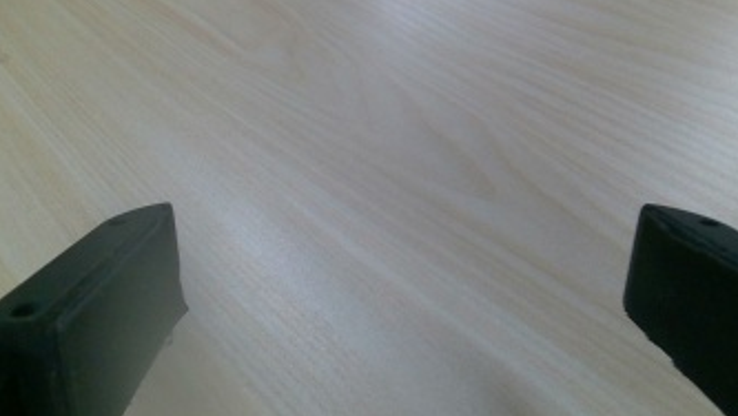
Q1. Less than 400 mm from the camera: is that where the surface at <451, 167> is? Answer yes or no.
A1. Yes.

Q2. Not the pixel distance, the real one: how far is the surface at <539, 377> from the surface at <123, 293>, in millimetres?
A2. About 114 mm.

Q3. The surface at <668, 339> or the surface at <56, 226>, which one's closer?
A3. The surface at <668, 339>.

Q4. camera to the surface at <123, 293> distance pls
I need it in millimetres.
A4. About 72 mm.

